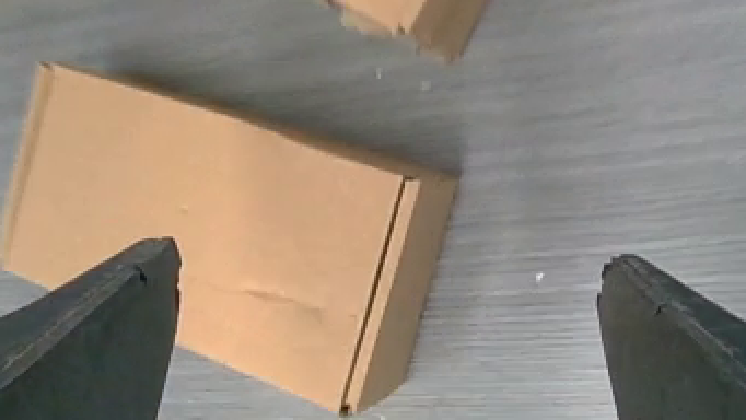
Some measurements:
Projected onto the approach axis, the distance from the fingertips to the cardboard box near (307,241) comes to 9.9 centimeters.
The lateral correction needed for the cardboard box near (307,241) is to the left.
